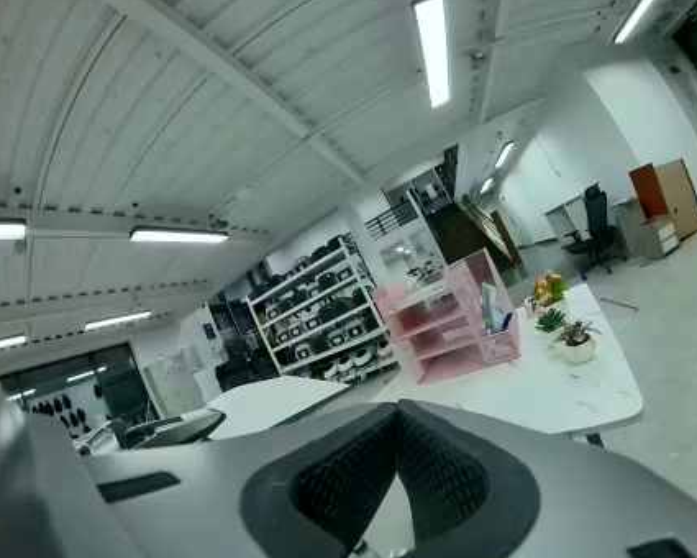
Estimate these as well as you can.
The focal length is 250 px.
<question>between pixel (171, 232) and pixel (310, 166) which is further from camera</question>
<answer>Pixel (310, 166).</answer>
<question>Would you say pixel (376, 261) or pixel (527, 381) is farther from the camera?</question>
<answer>Pixel (376, 261).</answer>
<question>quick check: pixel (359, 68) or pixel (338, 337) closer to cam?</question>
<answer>Pixel (359, 68).</answer>
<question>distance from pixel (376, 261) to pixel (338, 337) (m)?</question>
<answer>Approx. 1.29 m.</answer>
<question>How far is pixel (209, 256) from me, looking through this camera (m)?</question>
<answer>Approx. 4.20 m.</answer>
